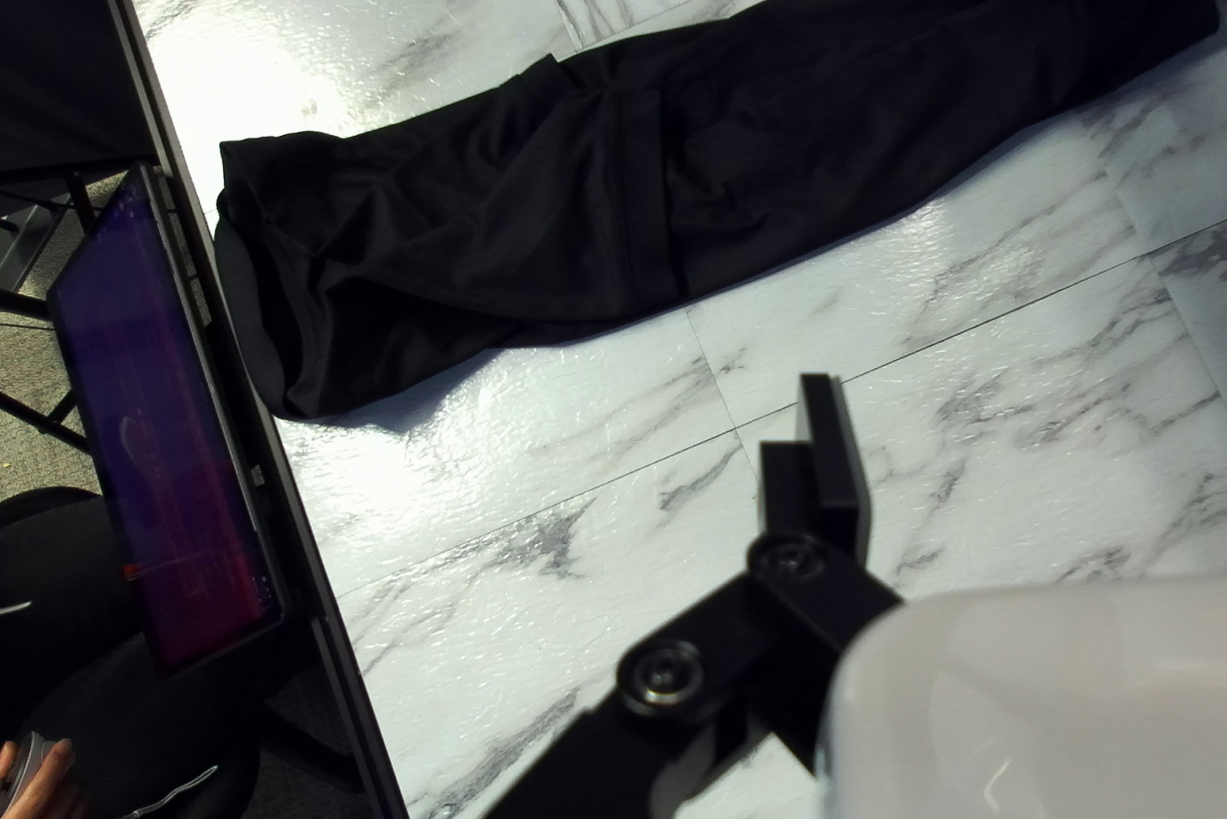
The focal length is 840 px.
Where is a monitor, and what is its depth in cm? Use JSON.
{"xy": [166, 423], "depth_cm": 63.5}
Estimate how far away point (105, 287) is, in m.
0.67
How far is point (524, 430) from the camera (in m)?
0.59
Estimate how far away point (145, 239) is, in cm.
63.2
